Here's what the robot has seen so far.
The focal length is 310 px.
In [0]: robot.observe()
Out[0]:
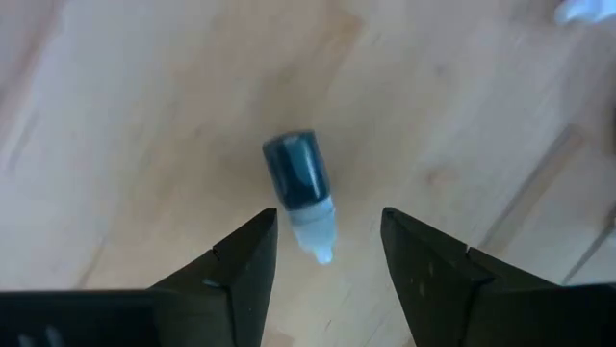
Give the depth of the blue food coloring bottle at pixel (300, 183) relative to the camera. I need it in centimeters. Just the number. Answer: 11.0
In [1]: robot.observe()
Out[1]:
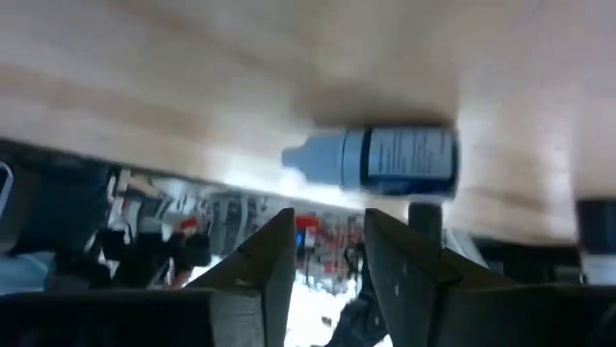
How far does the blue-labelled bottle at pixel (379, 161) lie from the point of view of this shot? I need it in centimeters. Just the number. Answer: 8.0
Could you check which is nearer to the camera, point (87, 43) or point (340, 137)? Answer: point (87, 43)
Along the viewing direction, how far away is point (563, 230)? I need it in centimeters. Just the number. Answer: 20.5
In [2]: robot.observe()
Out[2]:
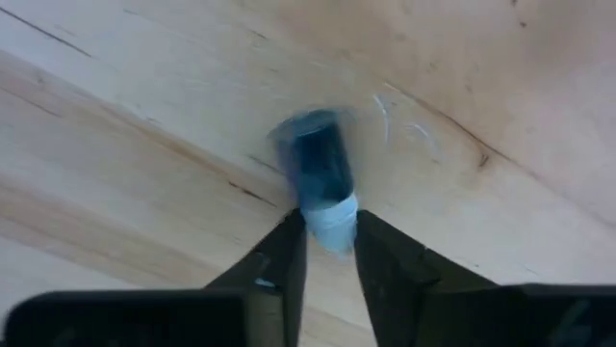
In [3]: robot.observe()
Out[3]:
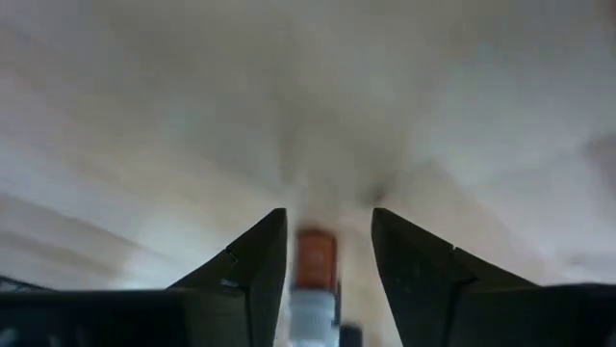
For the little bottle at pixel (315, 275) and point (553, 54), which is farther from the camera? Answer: little bottle at pixel (315, 275)
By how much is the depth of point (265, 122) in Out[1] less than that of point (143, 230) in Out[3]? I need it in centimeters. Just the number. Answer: 5.2
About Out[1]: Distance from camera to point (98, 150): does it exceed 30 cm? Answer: nope
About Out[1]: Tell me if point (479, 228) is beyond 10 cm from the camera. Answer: yep
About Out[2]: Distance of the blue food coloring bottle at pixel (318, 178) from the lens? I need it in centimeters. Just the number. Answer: 9.1
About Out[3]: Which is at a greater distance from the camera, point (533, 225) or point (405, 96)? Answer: point (533, 225)
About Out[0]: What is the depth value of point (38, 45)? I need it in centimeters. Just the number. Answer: 10.5
